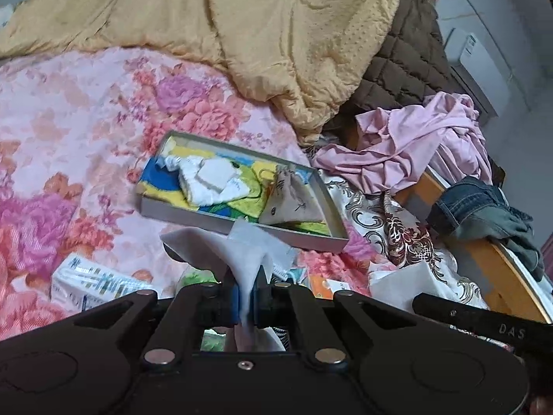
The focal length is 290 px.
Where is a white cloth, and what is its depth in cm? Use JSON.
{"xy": [199, 195], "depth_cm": 48.1}
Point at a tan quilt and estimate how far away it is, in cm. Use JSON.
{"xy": [295, 14], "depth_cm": 88.1}
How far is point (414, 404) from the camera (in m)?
0.04
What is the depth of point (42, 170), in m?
0.33
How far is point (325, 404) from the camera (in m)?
0.04
